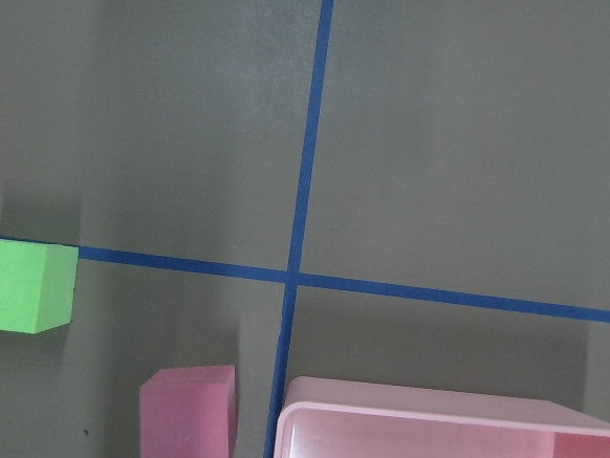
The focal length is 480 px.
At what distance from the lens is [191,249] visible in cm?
39.4

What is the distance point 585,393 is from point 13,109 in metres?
0.531

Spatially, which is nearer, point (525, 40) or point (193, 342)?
point (193, 342)

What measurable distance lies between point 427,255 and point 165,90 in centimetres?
25.7

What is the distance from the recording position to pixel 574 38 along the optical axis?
0.424 m

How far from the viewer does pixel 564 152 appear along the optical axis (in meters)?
0.419

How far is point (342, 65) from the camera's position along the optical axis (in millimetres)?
409

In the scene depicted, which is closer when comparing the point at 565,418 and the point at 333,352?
the point at 565,418

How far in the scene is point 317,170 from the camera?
1.324ft

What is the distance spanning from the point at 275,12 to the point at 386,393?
1.049ft

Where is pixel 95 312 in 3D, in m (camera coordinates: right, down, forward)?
(-0.169, 0.068, 0.387)

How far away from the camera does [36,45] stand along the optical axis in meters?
0.392

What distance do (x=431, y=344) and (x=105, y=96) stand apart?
0.338 m

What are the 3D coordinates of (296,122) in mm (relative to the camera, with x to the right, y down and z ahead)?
(-8, -89, 404)

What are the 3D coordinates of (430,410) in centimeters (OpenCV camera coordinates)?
(8.1, 11.8, 31.4)

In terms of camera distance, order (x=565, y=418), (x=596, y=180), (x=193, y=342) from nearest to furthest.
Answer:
(x=565, y=418), (x=193, y=342), (x=596, y=180)

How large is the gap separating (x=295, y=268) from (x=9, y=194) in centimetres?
23.9

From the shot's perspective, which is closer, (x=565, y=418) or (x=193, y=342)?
(x=565, y=418)

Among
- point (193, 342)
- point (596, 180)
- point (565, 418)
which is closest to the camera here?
point (565, 418)

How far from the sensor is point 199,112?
39.9 cm

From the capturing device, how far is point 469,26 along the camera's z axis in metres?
0.418

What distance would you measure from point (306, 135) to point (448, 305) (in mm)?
185

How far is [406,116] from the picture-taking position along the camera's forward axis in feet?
1.346
